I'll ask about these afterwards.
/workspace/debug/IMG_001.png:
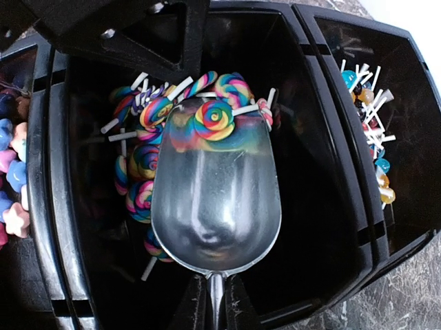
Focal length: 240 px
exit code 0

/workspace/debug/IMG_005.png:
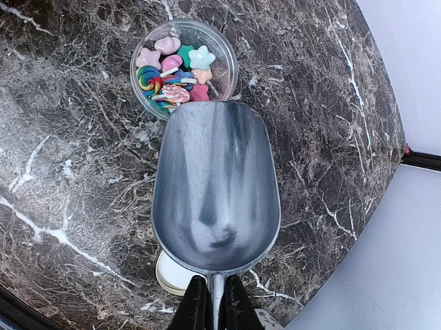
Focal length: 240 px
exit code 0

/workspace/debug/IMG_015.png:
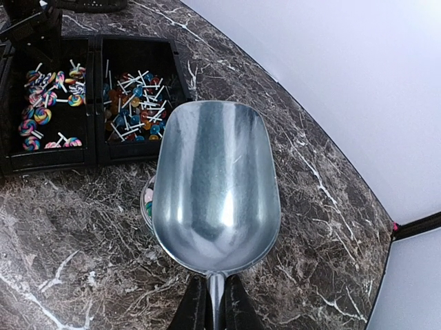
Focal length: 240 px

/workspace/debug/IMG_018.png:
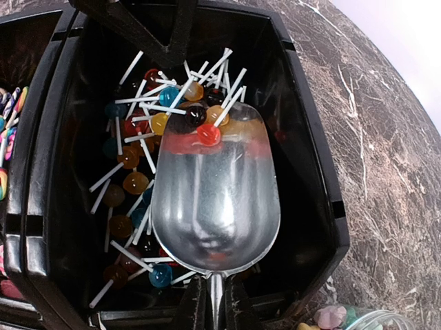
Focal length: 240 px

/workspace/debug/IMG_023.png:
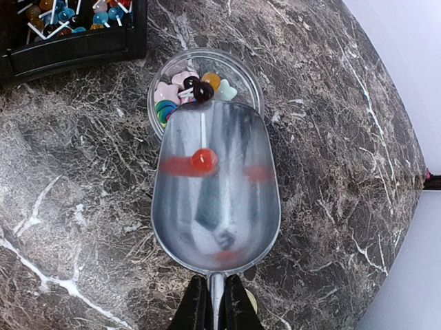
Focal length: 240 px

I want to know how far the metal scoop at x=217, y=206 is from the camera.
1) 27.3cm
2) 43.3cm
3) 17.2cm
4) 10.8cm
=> 4
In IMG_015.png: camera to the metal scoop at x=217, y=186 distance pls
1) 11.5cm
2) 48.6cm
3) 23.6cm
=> 1
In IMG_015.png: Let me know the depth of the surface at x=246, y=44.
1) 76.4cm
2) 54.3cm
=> 2
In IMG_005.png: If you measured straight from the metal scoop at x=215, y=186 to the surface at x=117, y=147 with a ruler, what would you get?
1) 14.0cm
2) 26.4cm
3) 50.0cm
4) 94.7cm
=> 1
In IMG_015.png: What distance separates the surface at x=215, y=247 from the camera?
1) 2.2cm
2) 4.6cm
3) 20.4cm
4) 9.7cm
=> 4
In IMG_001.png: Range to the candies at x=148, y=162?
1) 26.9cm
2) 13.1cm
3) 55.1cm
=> 2
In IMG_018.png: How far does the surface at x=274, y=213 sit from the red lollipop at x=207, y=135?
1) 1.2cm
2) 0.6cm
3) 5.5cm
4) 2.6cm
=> 3
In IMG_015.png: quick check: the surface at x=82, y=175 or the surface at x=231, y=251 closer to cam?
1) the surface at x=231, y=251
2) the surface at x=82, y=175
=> 1
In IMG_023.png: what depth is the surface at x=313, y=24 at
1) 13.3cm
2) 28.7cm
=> 2
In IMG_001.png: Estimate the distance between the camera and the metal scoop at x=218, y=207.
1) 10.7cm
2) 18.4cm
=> 1
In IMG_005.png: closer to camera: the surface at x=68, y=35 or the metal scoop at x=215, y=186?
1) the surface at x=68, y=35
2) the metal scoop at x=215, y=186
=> 2
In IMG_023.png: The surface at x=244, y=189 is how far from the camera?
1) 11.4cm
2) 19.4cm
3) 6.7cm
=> 1
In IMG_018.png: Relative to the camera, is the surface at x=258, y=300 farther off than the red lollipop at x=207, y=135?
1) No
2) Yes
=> 1
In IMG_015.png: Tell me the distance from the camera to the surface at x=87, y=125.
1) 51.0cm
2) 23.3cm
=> 2
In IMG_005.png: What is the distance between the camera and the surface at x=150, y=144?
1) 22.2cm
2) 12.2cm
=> 1
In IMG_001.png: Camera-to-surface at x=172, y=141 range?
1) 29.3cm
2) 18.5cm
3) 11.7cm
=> 3
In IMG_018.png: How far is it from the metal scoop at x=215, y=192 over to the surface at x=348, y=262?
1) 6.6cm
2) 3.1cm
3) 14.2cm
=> 3
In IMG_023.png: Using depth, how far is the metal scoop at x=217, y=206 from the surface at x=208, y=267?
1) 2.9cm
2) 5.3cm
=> 1
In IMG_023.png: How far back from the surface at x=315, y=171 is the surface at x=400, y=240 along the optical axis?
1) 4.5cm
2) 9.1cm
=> 2
